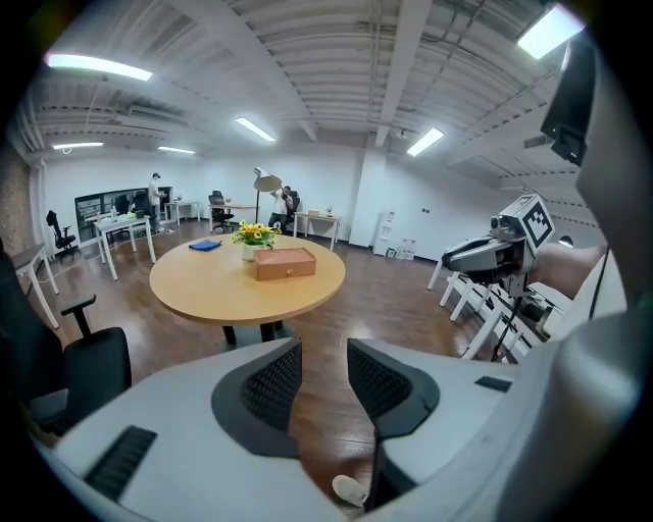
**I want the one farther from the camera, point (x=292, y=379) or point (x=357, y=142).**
point (x=357, y=142)

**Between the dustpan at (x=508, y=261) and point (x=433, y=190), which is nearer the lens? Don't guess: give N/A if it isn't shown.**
N/A

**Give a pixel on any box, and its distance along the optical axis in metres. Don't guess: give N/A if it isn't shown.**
(x=285, y=264), 0.56 m

